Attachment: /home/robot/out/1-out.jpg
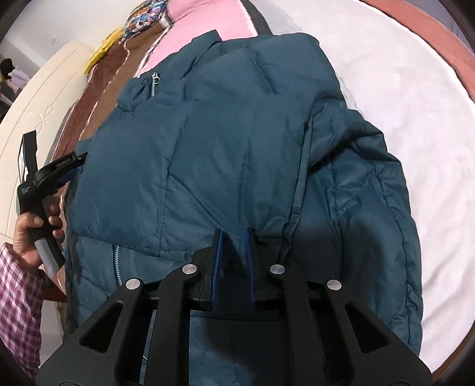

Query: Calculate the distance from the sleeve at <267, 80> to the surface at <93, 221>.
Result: around 10 inches
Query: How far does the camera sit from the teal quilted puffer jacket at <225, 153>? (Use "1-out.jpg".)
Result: around 5 inches
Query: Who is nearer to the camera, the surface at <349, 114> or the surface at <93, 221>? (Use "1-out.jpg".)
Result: the surface at <349, 114>
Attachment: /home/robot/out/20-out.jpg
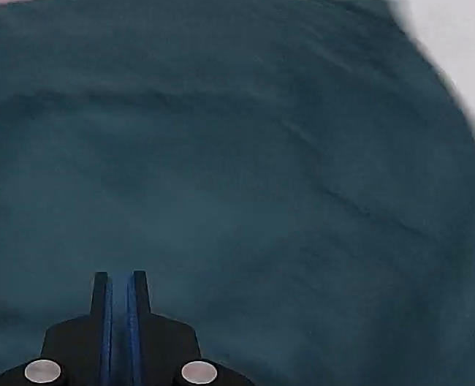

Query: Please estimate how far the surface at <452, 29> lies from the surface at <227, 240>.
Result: around 11 inches
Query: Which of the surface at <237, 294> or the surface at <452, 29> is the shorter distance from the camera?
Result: the surface at <237, 294>
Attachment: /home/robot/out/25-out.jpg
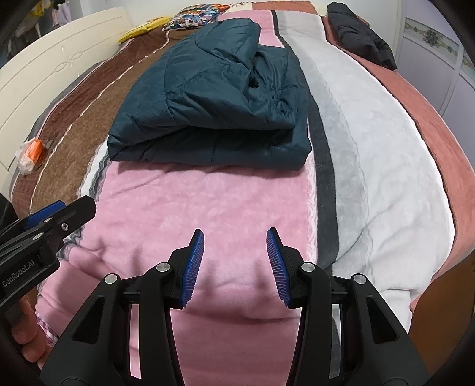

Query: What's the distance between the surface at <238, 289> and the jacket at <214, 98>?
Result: around 8 inches
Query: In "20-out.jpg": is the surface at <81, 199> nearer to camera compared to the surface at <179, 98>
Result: yes
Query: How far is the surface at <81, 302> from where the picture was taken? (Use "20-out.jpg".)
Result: around 7 inches
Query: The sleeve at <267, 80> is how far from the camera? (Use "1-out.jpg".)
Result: around 6 inches
